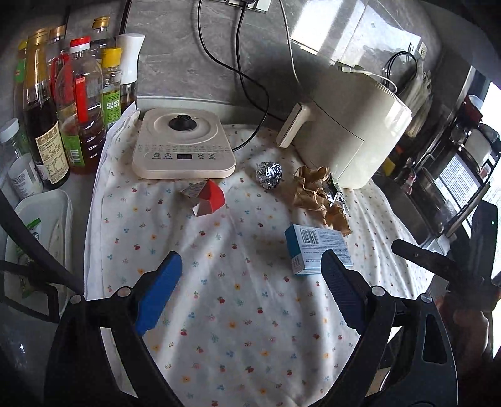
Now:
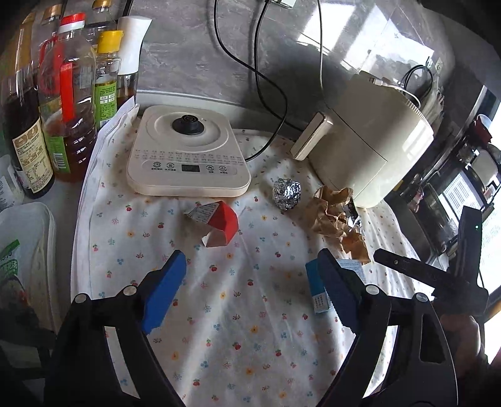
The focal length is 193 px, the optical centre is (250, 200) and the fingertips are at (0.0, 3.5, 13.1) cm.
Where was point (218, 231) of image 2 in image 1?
[205, 201]
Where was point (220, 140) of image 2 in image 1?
[210, 133]
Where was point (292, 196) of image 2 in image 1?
[273, 176]
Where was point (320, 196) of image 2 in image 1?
[299, 175]
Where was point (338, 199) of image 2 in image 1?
[317, 176]
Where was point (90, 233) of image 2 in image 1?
[102, 209]
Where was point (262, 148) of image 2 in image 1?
[248, 138]
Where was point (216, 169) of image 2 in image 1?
[205, 156]
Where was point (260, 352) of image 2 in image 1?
[242, 307]
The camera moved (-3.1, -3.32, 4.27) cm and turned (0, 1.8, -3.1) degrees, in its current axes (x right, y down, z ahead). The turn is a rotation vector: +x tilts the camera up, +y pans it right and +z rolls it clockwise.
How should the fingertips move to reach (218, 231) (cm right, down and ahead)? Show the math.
Same point in image 1: (205, 201)
Lens distortion: small
With the camera's turn undone = (205, 201) rotated by (0, -1.8, 3.1) degrees = (199, 198)
Shift in y = 198 - 231 = -33 px
Pixels from centre = 198 - 200 = -2 px
Depth = (focal length * move down - pixels from centre * move ahead) / shift = (193 * (-3.32) - (-2) * 4.27) / (-33) = (-640.76 - (-8.54)) / (-33) = -632.22 / (-33) = 19.2 cm
Right of the camera = (x - centre x) * depth / focal length = (218 - 250) * 19.2 / 193 = -3.2 cm
Down from the camera = (y - centre y) * depth / focal length = (231 - 200) * 19.2 / 193 = 3.1 cm
From the fingertips = (right, down, depth) - fingertips = (-3.2, 3.1, 19.2) - (0.0, 3.5, 13.1) = (-3.2, -0.4, 6.1) cm
Between the fingers? no
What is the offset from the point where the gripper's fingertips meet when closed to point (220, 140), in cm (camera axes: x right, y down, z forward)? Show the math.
Same point in image 1: (210, 133)
Lens distortion: small
With the camera's turn undone = (210, 133) rotated by (0, -1.8, 3.1) degrees = (207, 130)
Shift in x = 207 - 220 = -13 px
Pixels from centre = 207 - 250 = -43 px
Depth = (focal length * move right - pixels from centre * move ahead) / shift = (193 * (-3.1) - (-43) * 4.27) / (-13) = (-598.3 - (-183.61)) / (-13) = -414.69 / (-13) = 31.9 cm
Right of the camera ≈ -5.1 cm
Down from the camera ≈ -10.4 cm
From the fingertips = (right, down, depth) - fingertips = (-5.1, -10.4, 31.9) - (0.0, 3.5, 13.1) = (-5.1, -13.9, 18.8) cm
Between the fingers? no
